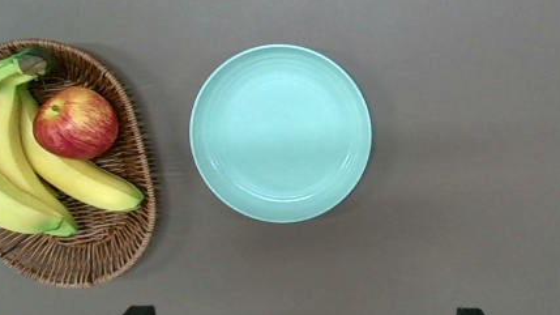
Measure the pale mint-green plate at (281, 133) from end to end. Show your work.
Actual span ≈ 19.6 cm
Edge pixels: (191, 133), (371, 133)
Span in the image = 371 - 191 = 180 px
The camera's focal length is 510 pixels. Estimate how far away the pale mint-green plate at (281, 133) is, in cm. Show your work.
Distance = focal length * actual span / span in the image = 510 * 19.6 / 180 = 55.5 cm
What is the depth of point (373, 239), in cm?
60.0
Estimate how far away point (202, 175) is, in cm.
55.5
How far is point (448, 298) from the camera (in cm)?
61.4
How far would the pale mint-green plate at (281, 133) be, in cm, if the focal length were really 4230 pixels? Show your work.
Distance = focal length * actual span / span in the image = 4230 * 19.6 / 180 = 460.6 cm
